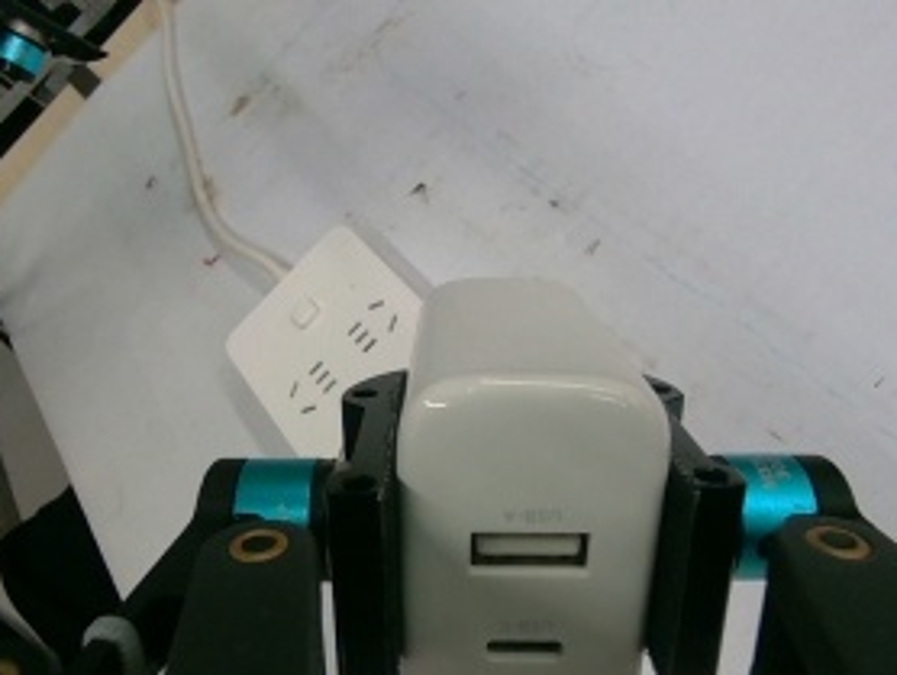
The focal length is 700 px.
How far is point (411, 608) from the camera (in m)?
0.085
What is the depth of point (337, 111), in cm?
41.1
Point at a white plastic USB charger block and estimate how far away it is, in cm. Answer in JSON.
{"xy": [534, 427], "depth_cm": 7.7}
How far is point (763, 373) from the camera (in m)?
0.264
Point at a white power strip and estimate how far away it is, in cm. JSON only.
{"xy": [324, 334], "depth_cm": 32.2}
